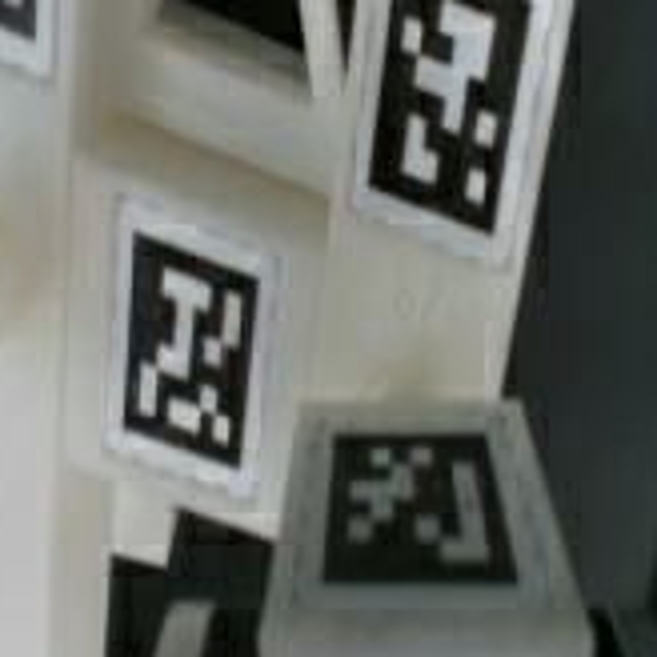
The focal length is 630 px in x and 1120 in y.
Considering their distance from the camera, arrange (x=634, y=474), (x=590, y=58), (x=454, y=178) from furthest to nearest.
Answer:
(x=634, y=474), (x=590, y=58), (x=454, y=178)

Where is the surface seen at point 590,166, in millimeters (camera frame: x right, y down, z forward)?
(81, -28, 191)

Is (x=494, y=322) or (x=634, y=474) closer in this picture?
(x=494, y=322)

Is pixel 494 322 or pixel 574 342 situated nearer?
pixel 494 322

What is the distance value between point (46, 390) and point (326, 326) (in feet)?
0.151

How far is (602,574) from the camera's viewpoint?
0.722 ft

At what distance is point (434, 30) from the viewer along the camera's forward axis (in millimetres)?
91

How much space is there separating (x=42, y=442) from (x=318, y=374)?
4.6 centimetres

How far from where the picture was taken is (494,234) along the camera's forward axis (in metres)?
0.096

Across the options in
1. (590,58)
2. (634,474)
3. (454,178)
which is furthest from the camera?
(634,474)

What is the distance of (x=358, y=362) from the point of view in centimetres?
10.1

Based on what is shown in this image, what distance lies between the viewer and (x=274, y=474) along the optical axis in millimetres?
107

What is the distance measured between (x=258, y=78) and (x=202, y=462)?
37 millimetres

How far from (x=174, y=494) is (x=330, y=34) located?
0.050m

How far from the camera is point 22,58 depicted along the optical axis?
97 millimetres

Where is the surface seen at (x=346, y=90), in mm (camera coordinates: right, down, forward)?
(3, -20, 93)

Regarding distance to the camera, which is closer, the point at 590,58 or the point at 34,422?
the point at 34,422

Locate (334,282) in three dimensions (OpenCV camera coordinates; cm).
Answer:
(0.1, -0.4, 9.9)

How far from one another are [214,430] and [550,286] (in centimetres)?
13.2

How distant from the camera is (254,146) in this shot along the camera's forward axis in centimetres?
10.4

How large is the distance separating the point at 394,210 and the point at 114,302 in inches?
1.78

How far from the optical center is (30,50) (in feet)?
0.316

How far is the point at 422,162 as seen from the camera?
0.094m
